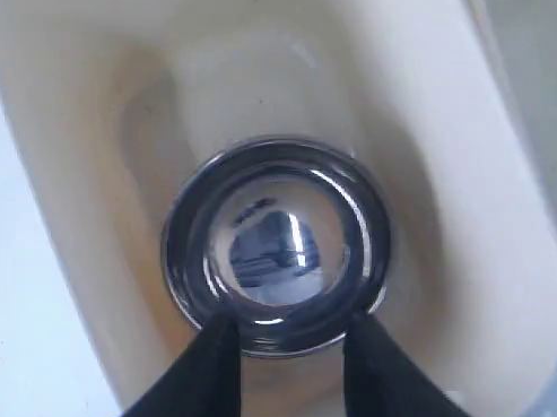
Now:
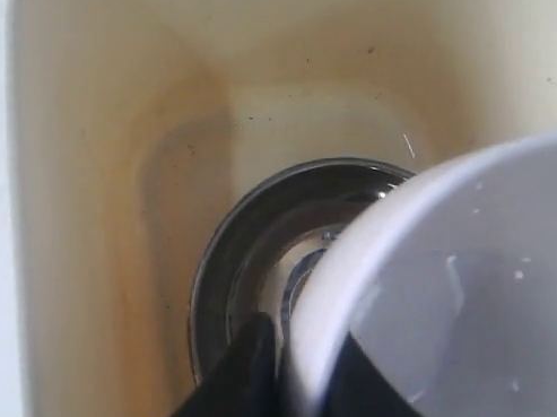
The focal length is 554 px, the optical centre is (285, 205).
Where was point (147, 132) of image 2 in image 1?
[113, 104]
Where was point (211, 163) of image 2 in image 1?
[166, 115]
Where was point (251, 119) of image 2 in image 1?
[187, 74]
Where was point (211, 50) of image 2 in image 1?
[137, 33]
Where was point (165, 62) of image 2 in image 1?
[107, 52]
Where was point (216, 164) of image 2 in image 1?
[170, 115]
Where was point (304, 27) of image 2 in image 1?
out of view
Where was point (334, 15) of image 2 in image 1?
out of view
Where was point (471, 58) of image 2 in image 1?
out of view
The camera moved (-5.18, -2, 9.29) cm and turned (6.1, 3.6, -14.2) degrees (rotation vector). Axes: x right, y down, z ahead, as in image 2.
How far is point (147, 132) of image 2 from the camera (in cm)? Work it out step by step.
Match in image 1: (113, 104)
Lens distortion: small
With the camera's turn undone = (113, 104) rotated by (-6.1, -3.6, 14.2) degrees = (101, 119)
Parallax in x = 101 − 147 = -46 px
Pixels from centre = 101 − 285 = -184 px
Depth = (focal length × move right − pixels from centre × move ahead) / parallax = (554 × (-5.18) − (-184) × 9.29) / (-46) = (-2869.72 − (-1709.36)) / (-46) = -1160.36 / (-46) = 25.2 cm
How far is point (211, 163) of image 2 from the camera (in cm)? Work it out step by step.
Match in image 1: (166, 115)
Lens distortion: small
With the camera's turn undone = (166, 115) rotated by (-6.1, -3.6, 14.2) degrees = (150, 143)
Parallax in x = 150 − 211 = -61 px
Pixels from centre = 150 − 285 = -135 px
Depth = (focal length × move right − pixels from centre × move ahead) / parallax = (554 × (-5.18) − (-135) × 9.29) / (-61) = (-2869.72 − (-1254.15)) / (-61) = -1615.57 / (-61) = 26.5 cm
